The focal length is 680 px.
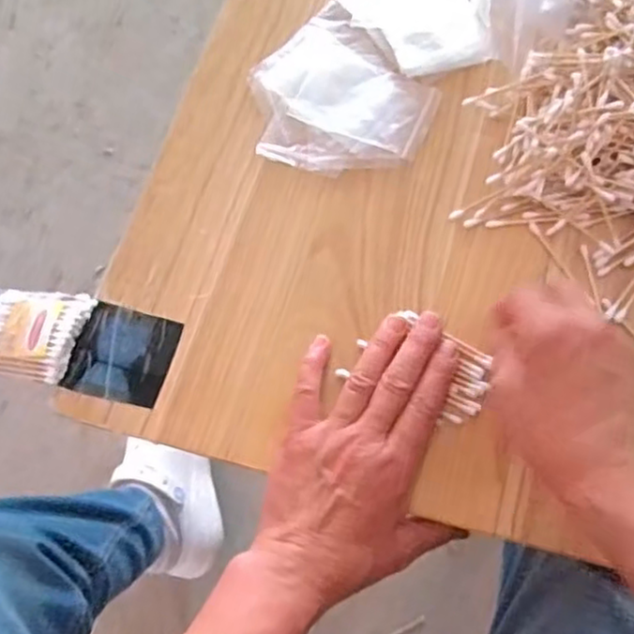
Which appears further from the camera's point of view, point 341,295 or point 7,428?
point 7,428

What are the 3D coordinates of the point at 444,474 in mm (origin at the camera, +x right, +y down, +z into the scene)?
(78, 96, 412)

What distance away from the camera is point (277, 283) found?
0.47 metres

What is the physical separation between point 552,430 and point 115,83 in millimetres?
1073

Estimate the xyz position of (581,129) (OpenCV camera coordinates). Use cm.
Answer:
(17.7, -12.5, 43.5)

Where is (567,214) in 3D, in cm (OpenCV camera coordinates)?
(17.2, -7.0, 45.0)

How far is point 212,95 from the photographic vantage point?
522mm

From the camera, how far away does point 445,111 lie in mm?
496

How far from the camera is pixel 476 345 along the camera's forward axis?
439mm

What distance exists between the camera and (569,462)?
0.33 m

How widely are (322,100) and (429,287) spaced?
16.9 centimetres

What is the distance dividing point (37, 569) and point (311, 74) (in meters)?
0.40

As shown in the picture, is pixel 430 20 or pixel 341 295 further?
pixel 430 20

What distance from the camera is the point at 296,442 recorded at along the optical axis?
408 mm

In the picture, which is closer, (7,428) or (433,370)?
(433,370)

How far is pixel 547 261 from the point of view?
0.45 m

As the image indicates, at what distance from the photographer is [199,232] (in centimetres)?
48.8

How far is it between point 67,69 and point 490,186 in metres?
0.97

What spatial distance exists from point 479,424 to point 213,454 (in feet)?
0.55

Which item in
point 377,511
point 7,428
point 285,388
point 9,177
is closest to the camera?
point 377,511

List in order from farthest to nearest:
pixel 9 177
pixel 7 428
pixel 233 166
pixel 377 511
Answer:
pixel 9 177
pixel 7 428
pixel 233 166
pixel 377 511

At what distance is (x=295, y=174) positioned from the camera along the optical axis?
49.2 centimetres

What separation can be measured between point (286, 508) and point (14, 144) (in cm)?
100.3
